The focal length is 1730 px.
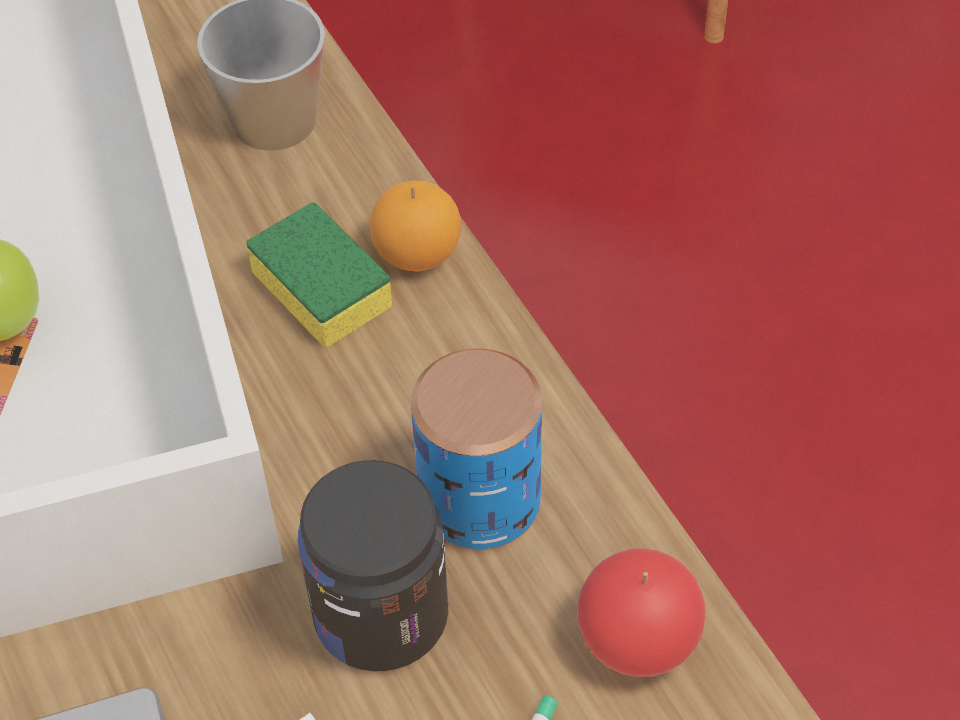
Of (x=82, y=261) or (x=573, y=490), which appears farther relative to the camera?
(x=82, y=261)

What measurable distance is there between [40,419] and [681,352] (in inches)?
46.94

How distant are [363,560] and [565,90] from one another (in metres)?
1.622

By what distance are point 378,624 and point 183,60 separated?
0.539 m

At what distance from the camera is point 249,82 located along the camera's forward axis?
1171mm

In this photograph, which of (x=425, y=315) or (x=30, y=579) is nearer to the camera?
(x=30, y=579)

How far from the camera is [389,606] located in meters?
0.930

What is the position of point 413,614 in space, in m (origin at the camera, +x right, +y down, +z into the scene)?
(-0.036, 0.139, 0.949)

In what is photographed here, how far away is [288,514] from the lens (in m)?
1.059

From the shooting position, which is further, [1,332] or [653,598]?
[1,332]

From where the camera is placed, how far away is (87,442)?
42.93 inches

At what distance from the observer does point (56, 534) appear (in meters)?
0.949

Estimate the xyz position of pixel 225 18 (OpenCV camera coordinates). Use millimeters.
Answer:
(-179, -240, 1219)

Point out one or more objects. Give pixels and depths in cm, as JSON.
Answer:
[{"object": "cup", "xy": [265, 53], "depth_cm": 125.2}, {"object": "sponge", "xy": [319, 274], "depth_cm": 113.0}]

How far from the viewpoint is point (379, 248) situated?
3.768 ft

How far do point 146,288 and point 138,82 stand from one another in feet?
0.457

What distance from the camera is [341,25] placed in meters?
2.538

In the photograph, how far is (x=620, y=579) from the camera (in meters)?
0.954
